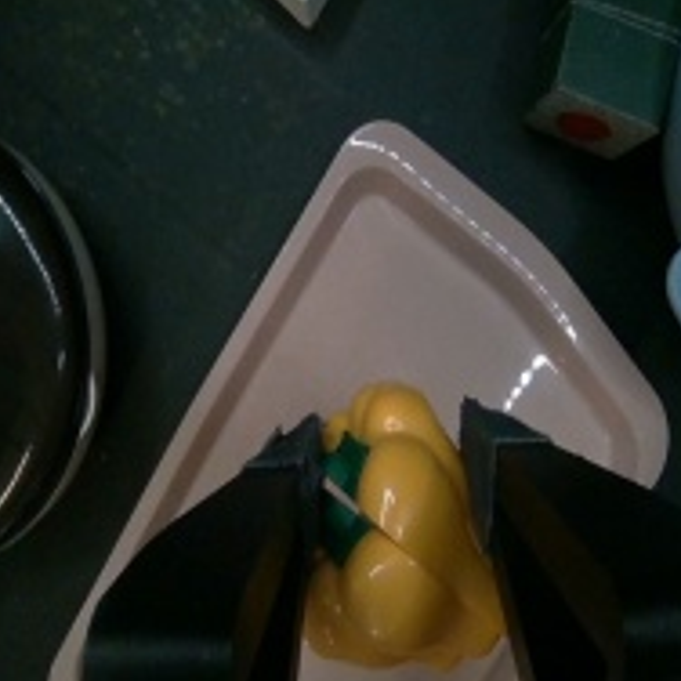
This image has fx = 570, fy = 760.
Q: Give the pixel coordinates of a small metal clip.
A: This photo doesn't show any small metal clip.
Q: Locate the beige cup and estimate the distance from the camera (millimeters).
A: I can't answer that: there isn't a beige cup in the photo.
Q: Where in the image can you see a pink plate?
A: (349, 298)
